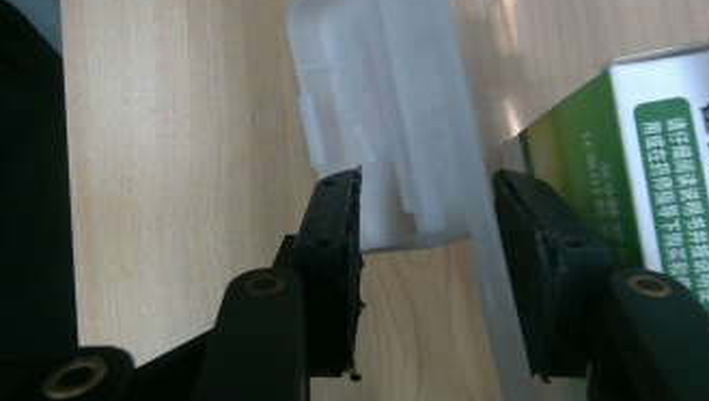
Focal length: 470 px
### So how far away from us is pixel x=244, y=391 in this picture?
about 5.2 centimeters

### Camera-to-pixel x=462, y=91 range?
about 7.5 centimeters

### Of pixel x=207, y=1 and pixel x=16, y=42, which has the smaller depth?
pixel x=207, y=1

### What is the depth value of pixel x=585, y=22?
about 16.4 centimeters

